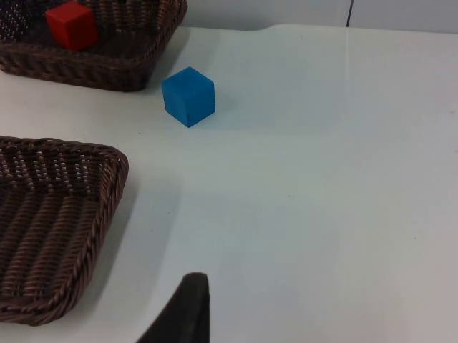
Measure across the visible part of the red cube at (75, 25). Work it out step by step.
Actual size ≈ 6.9 cm
Edges: (53, 36), (94, 17)
Size in the image = √((94 - 53)² + (36 - 17)²) = 45 px
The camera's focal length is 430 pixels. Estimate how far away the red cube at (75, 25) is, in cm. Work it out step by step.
Distance from the camera = focal length × actual size / size in the image = 430 × 6.9 / 45 = 65.9 cm
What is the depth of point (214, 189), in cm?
50.3
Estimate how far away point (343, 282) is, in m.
0.423
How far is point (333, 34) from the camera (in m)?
0.713
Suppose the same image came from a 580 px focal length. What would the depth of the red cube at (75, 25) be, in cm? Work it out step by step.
Distance from the camera = focal length × actual size / size in the image = 580 × 6.9 / 45 = 88.9 cm
